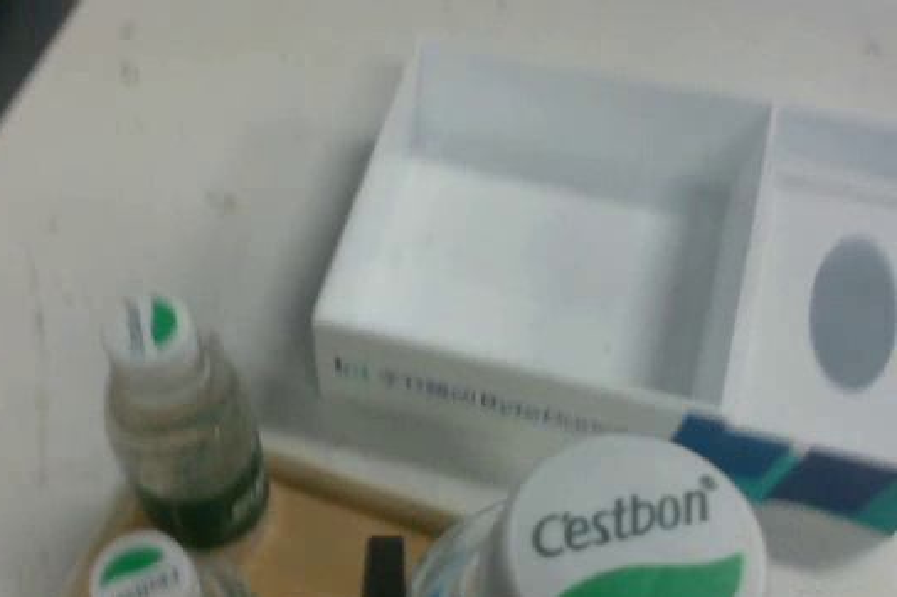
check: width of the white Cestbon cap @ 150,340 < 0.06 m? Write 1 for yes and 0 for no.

1

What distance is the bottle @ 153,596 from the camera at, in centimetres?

30.8 cm

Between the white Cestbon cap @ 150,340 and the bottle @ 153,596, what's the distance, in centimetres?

9.5 cm

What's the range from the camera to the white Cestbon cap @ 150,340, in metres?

0.357 m

